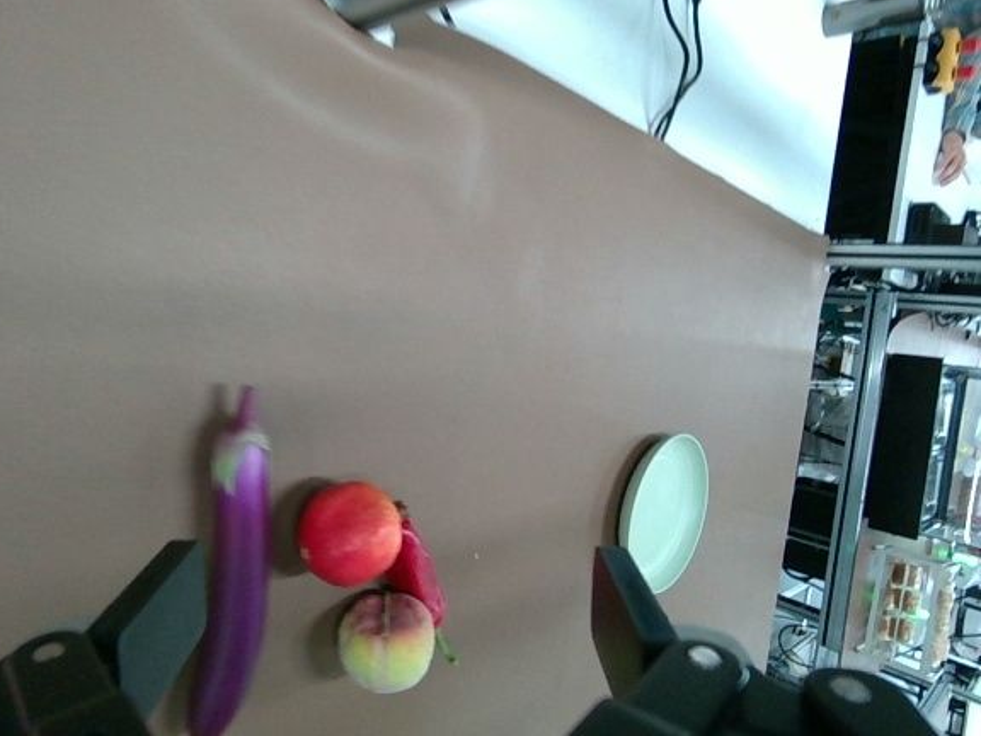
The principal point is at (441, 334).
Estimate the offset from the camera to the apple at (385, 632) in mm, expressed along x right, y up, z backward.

(-45, -241, -530)

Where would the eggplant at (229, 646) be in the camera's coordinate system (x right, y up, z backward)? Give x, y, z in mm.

(-146, -215, -452)

